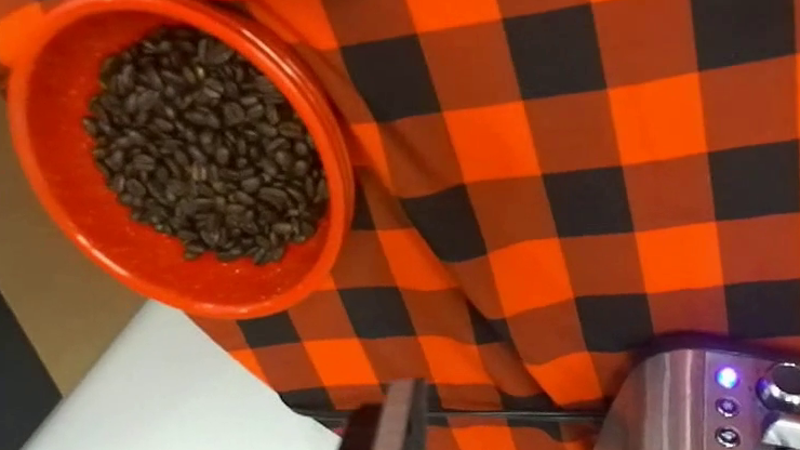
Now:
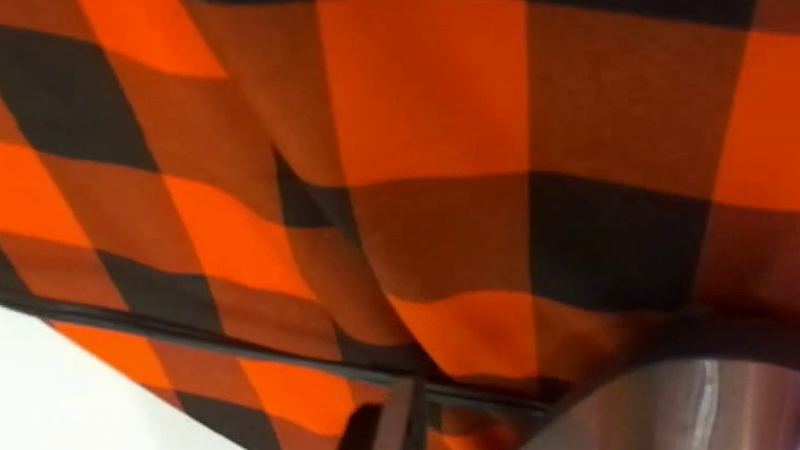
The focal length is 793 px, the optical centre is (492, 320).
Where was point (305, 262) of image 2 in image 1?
[486, 362]
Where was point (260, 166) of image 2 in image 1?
[465, 321]
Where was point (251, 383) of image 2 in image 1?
[458, 445]
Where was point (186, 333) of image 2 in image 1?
[425, 419]
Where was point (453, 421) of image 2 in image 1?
[567, 431]
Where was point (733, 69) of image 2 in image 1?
[636, 247]
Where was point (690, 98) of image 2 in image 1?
[625, 260]
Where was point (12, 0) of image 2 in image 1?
[365, 278]
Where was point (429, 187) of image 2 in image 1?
[538, 313]
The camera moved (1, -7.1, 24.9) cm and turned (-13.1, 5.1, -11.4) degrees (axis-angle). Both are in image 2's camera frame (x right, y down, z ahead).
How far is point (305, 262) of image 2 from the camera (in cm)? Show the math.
Same point in image 1: (486, 362)
Lens distortion: small
With the camera's turn undone = (486, 362) rotated by (13.1, -5.1, 11.4) degrees = (425, 171)
Disparity in x = 425 - 305 = 120 px
Pixels from centre = 425 - 492 = -67 px
Depth = (focal length * move right - pixels from centre * move ahead) / disparity = (793 * 1 - (-67) * 24.9) / 120 = (793 - (-1668.3)) / 120 = 2461.3 / 120 = 20.5 cm
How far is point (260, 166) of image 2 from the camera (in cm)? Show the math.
Same point in image 1: (465, 321)
Lens distortion: small
With the camera's turn undone = (465, 321) rotated by (13.1, -5.1, 11.4) degrees = (411, 124)
Disparity in x = 411 - 260 = 151 px
Pixels from centre = 411 - 492 = -81 px
Depth = (focal length * move right - pixels from centre * move ahead) / disparity = (793 * 1 - (-81) * 24.9) / 151 = (793 - (-2016.9)) / 151 = 2809.9 / 151 = 18.6 cm
